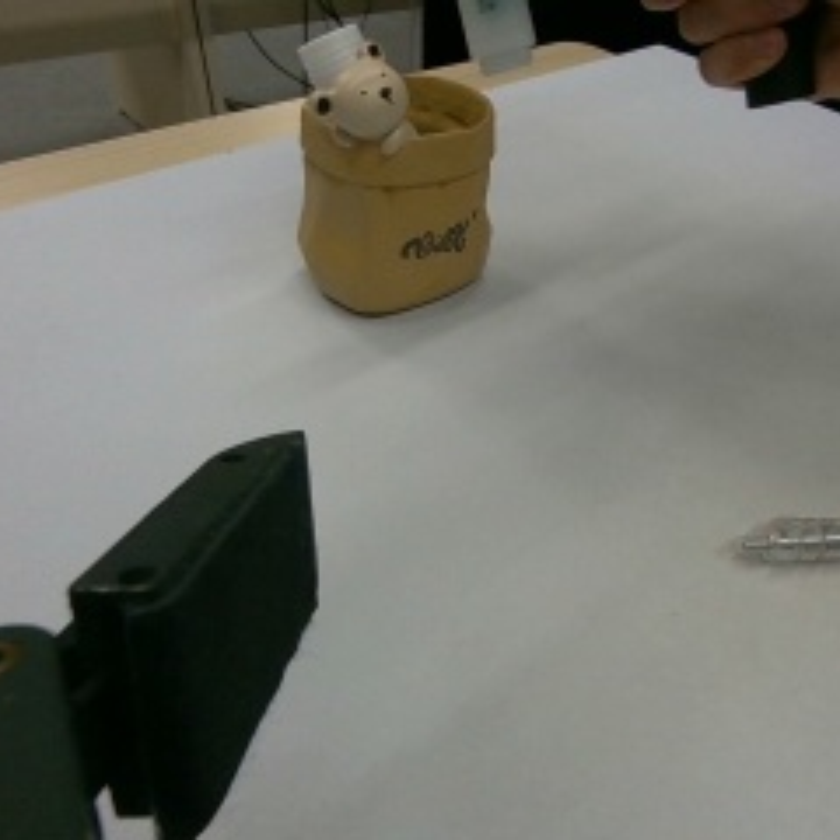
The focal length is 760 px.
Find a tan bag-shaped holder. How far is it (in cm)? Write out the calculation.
Position in the image: (393, 222)
Endpoints: (307, 193), (485, 198)
Size in the image = sqrt((485 - 307)^2 + (198 - 193)^2) = 178 px
Actual size: about 7.2 cm
Depth = focal length * actual size / size in the image = 760 * 7.2 / 178 = 30.7 cm
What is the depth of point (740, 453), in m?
0.29
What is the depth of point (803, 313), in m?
0.36
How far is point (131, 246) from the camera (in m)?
0.35
